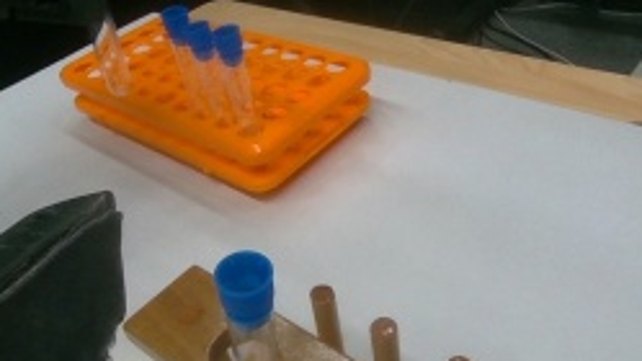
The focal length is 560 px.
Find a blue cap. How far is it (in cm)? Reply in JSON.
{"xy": [243, 269], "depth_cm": 15.8}
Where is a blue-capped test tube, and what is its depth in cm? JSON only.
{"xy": [225, 34], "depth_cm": 31.0}
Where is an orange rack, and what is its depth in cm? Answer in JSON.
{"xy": [308, 81], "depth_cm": 39.6}
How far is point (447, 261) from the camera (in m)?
0.312
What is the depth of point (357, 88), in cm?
39.4
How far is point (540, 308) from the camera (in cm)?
28.0
